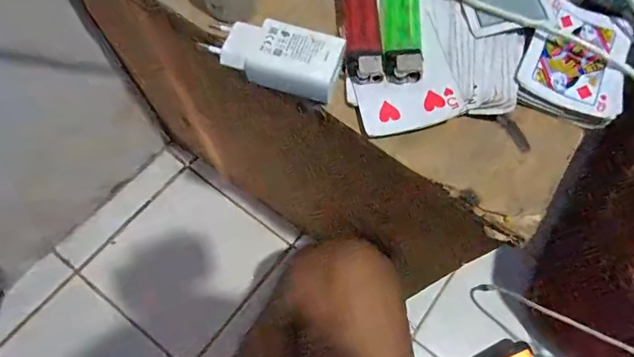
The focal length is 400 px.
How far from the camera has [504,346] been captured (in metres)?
0.51

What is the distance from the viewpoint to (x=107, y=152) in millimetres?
565

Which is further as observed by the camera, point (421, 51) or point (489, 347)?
point (489, 347)

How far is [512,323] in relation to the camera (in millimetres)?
517

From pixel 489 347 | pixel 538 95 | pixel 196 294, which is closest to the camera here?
pixel 538 95

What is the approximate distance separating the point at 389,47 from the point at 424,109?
47 mm

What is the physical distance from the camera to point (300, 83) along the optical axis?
0.24 metres

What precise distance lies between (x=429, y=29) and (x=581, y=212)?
0.857 ft

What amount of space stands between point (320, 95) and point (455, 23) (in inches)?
4.32

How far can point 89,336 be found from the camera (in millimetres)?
514

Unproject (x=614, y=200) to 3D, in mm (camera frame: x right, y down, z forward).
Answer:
(286, 21, 364)

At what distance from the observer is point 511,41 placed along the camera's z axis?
0.867ft

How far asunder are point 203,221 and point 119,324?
167mm

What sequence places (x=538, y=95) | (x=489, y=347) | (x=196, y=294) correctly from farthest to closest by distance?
(x=196, y=294) → (x=489, y=347) → (x=538, y=95)

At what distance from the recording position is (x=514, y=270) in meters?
0.53

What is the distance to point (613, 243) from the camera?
364 mm

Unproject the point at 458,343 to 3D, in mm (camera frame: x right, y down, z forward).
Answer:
(188, 218, 510)

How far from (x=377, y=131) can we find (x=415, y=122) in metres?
0.02

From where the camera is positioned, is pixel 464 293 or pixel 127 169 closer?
pixel 464 293

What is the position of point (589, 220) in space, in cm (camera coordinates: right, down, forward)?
(27.1, 4.1, 37.9)

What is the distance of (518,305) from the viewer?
0.52 meters

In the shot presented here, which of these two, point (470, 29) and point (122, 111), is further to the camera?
point (122, 111)
